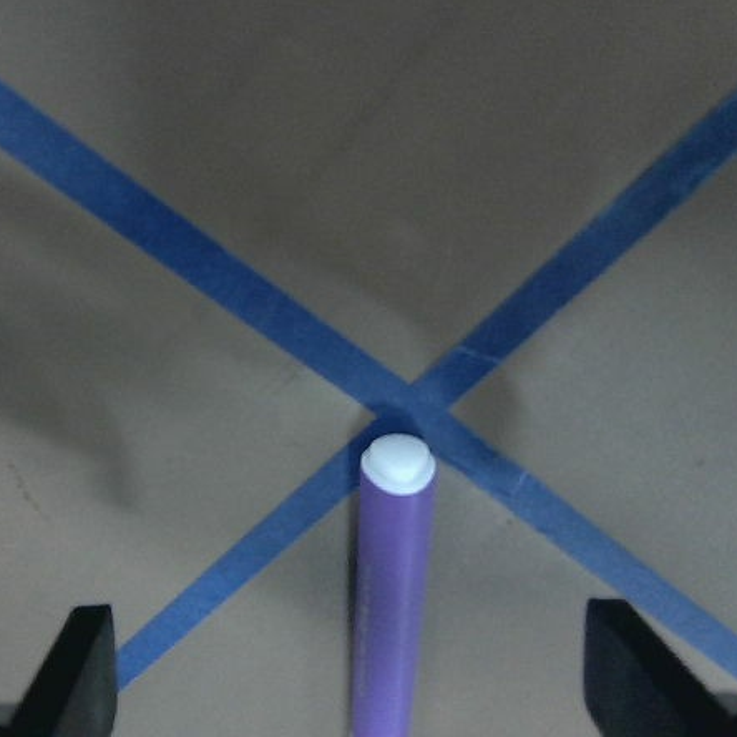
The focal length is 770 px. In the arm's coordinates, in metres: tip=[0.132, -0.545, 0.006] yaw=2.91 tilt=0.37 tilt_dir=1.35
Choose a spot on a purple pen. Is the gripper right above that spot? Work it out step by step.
Purple pen: pixel (397, 497)
Going straight down, the gripper lands at: (337, 543)
Error right in the image: about 0.011 m
Error up in the image: about 0.025 m
Image right, in the arm's axes = (cos(yaw), sin(yaw)) = (cos(2.91), sin(2.91)) = (-0.973, 0.230)
Image up, in the arm's axes = (-sin(yaw), cos(yaw)) = (-0.230, -0.973)
Move = error right * image right + error up * image up = 0.011 * (-0.973, 0.230) + 0.025 * (-0.230, -0.973) = (-0.016, -0.022) m
New position = tip + move = (0.132, -0.545) + (-0.016, -0.022) = (0.116, -0.567) m
Distance to move = sqrt((-0.016)^2 + (-0.022)^2) = 0.027 m
Lined up (within 0.02 m)? 0.027 >= 0.02, so no
